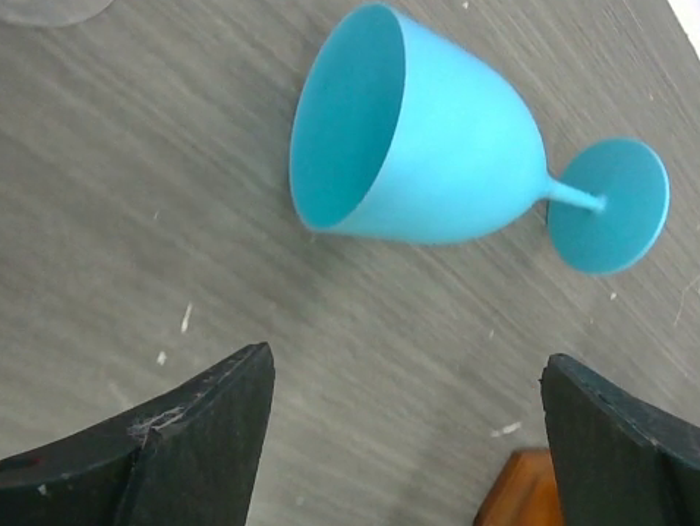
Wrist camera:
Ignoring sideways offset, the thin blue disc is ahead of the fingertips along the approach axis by 140 mm.
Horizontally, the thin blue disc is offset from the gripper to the right.
